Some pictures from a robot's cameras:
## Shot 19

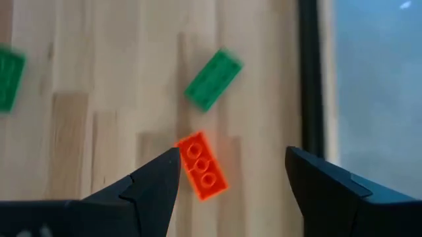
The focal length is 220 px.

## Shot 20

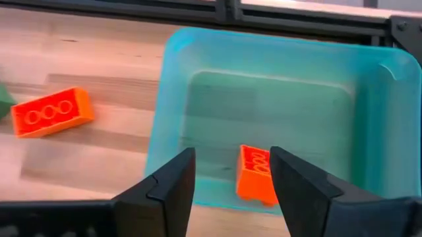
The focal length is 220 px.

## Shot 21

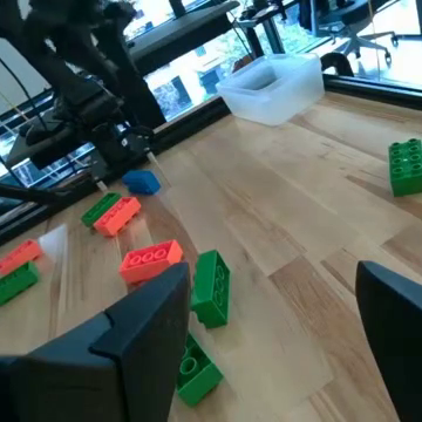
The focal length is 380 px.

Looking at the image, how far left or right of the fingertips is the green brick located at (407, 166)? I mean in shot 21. 14.5 centimetres to the right.
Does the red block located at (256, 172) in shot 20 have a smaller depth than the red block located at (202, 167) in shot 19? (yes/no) Yes.
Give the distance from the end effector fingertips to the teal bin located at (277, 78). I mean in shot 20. ~14.2 centimetres.
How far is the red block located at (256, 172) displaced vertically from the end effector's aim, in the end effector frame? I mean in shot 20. 4.2 centimetres down.
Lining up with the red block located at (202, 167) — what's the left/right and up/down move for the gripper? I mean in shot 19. 2.3 centimetres to the left and 6.3 centimetres down.
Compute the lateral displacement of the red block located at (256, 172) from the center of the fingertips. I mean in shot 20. 2.2 centimetres to the right.
